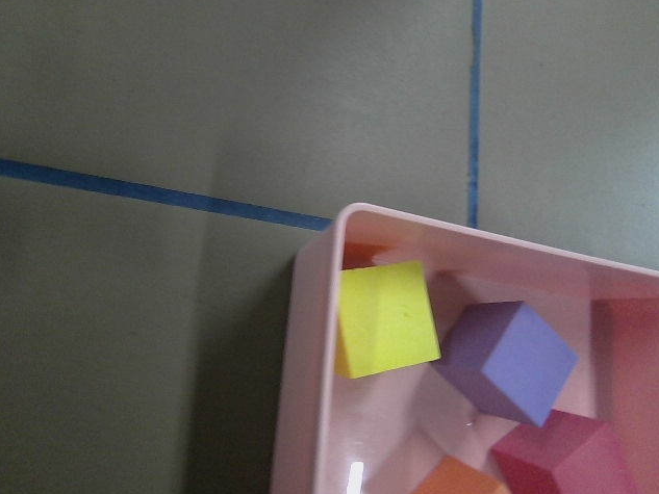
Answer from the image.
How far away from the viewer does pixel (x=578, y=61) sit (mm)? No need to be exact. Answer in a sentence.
The range from the camera to pixel (x=578, y=61) is 468 mm.
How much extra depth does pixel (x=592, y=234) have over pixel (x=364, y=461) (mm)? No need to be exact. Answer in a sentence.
How much farther pixel (x=592, y=234) is than pixel (x=364, y=461) from the camera: 109 mm.
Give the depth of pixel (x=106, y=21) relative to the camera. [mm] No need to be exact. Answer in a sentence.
From the viewpoint of this photo, pixel (x=106, y=21) is 314 mm away.
